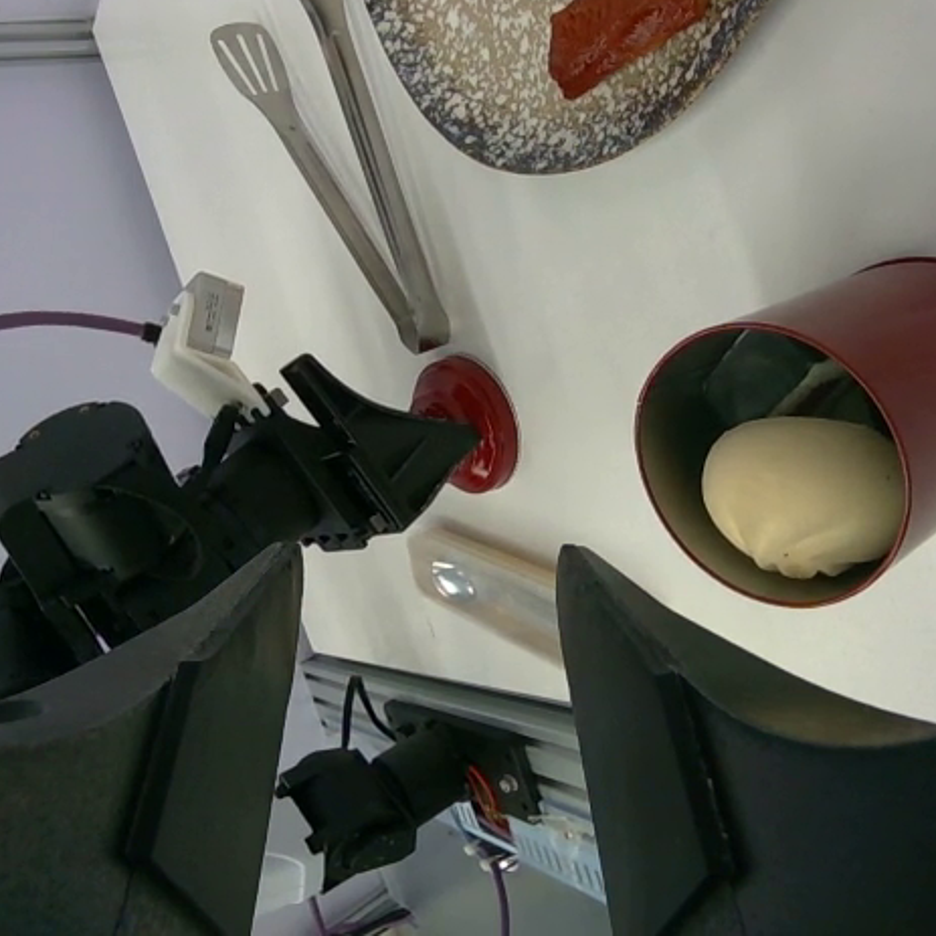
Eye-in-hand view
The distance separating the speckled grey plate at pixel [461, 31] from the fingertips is 0.329 m.
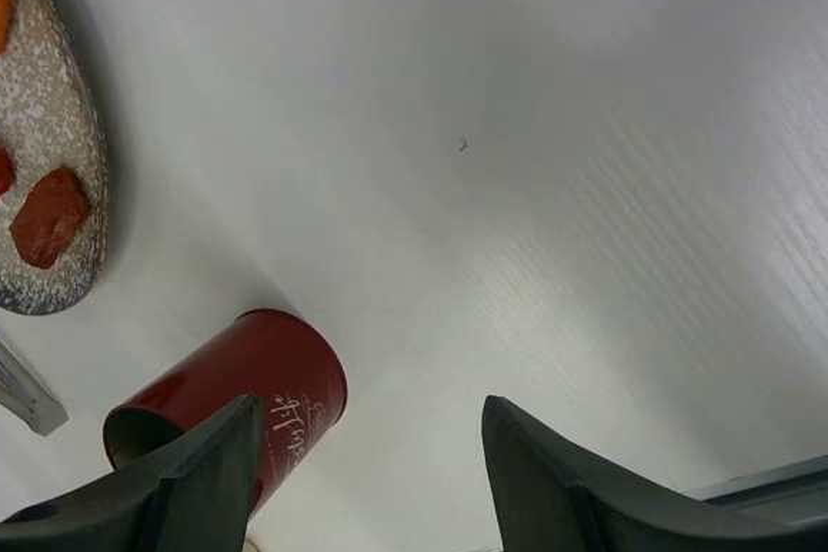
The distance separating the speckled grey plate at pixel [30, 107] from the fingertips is 0.297 m.
